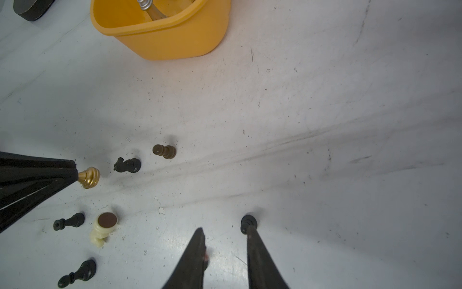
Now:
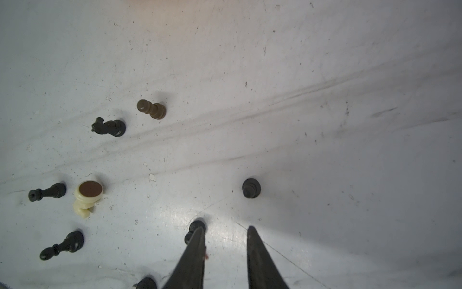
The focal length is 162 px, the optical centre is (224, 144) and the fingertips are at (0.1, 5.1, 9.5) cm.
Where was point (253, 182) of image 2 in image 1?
[250, 219]
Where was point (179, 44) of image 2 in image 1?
[188, 97]
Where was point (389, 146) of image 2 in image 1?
[368, 189]
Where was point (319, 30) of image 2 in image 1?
[302, 90]
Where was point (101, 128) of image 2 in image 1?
[120, 167]
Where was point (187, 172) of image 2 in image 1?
[192, 207]
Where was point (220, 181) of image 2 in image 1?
[221, 216]
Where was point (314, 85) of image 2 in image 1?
[300, 134]
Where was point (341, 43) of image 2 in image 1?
[321, 101]
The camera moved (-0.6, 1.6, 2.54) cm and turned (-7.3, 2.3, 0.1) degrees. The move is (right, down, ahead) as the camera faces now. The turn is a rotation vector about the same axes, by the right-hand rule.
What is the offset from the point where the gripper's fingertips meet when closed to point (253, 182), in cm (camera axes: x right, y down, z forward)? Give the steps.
In image 1: (250, 219)
Lens distortion: small, but non-square pixels can throw off triangulation
Estimated depth ~ 13.7 cm
Right of the camera ~ 2.5 cm
Down from the camera ~ 3.0 cm
Offset = (right, down, depth) - fingertips = (2.5, 3.0, 13.7) - (0.1, 5.1, 9.5) = (2.4, -2.1, 4.2) cm
Between the fingers? no
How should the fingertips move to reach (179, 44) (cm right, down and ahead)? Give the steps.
In image 1: (188, 97)
Lens distortion: small, but non-square pixels can throw off triangulation
Estimated depth ~ 16.9 cm
Right of the camera ~ -4.7 cm
Down from the camera ~ -9.7 cm
Offset = (right, down, depth) - fingertips = (-4.7, -9.7, 16.9) - (0.1, 5.1, 9.5) = (-4.8, -14.8, 7.4) cm
Between the fingers? no
